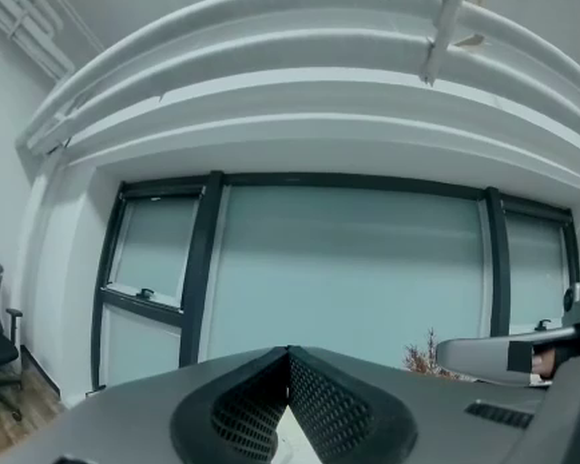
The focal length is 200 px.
How far off is the spot at pixel (317, 214) from whoever took this picture in cm?
Answer: The camera is 108.3 cm from the spot at pixel (317, 214).
Depth estimate for the spot at pixel (421, 266), please. Use cm.
Answer: 90.4 cm.
Could you estimate how far the spot at pixel (251, 233) is from the camera in cm?
Answer: Around 112.6 cm.
please estimate depth for the spot at pixel (287, 111)
Use cm.
Answer: 91.0 cm from the camera.
Are the camera and the spot at pixel (231, 352) separated by more than 40 cm? (yes/no)
Answer: Yes
What is the direct line distance between the spot at pixel (393, 205) and the spot at pixel (317, 214) in cm?
Answer: They're about 41.6 cm apart.
Compute the depth of the spot at pixel (393, 205) in camera coordinates. Use cm.
Answer: 101.5 cm from the camera.
